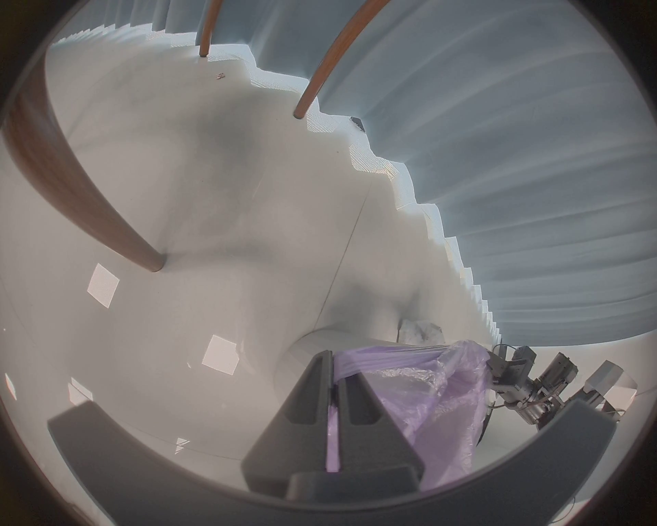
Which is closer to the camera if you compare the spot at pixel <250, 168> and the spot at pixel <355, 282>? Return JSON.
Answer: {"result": "spot at pixel <250, 168>"}
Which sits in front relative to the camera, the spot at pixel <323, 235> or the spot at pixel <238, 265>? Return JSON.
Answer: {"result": "spot at pixel <238, 265>"}
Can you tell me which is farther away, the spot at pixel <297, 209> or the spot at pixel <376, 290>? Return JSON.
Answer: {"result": "spot at pixel <376, 290>"}
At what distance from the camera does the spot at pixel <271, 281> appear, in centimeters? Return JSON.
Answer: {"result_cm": 28.4}
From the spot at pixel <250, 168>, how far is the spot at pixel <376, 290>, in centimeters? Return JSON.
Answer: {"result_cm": 37.2}
